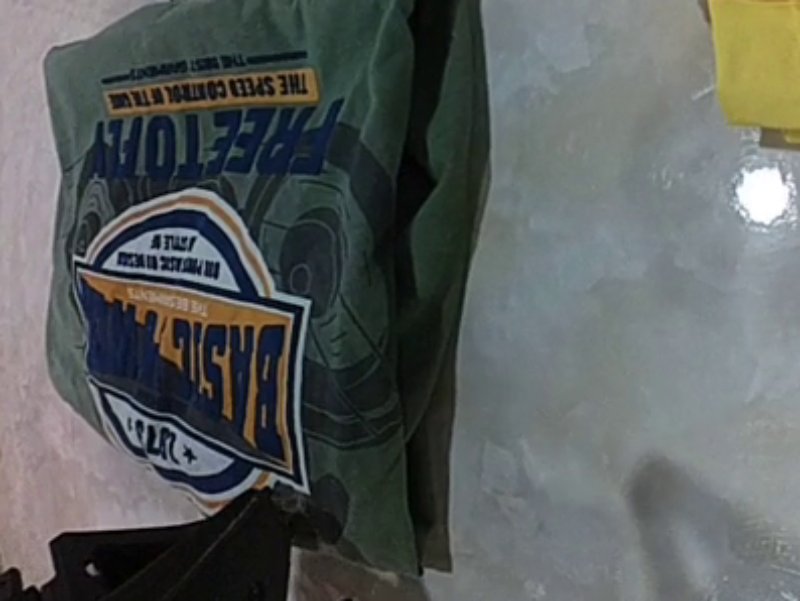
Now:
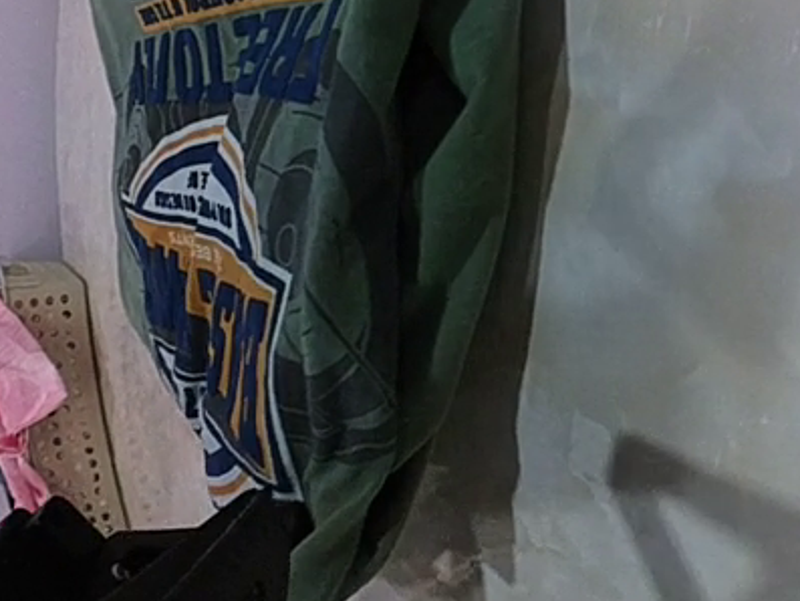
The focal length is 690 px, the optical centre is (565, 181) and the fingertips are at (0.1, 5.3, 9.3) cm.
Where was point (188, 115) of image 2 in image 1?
[157, 189]
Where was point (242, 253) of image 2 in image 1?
[242, 294]
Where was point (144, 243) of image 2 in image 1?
[100, 298]
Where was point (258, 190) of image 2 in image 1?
[265, 242]
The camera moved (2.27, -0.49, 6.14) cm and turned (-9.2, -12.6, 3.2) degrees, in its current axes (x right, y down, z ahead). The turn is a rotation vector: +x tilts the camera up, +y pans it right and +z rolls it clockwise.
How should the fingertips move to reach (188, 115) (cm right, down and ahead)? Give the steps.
Same point in image 1: (157, 189)
Lens distortion: too large to triangulate
Depth ≈ 21.2 cm
Right of the camera ≈ -13.0 cm
Down from the camera ≈ -2.2 cm
Offset = (right, down, depth) - fingertips = (-13.0, -2.2, 21.2) - (0.1, 5.3, 9.3) = (-13.1, -7.5, 11.9) cm
Would closing now pinch that exact spot? no
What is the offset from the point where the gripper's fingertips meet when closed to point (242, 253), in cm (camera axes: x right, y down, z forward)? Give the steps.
Same point in image 1: (242, 294)
Lens distortion: too large to triangulate
Depth ≈ 17.6 cm
Right of the camera ≈ -8.9 cm
Down from the camera ≈ 2.0 cm
Offset = (right, down, depth) - fingertips = (-8.9, 2.0, 17.6) - (0.1, 5.3, 9.3) = (-9.0, -3.3, 8.3) cm
Would closing now pinch that exact spot? no
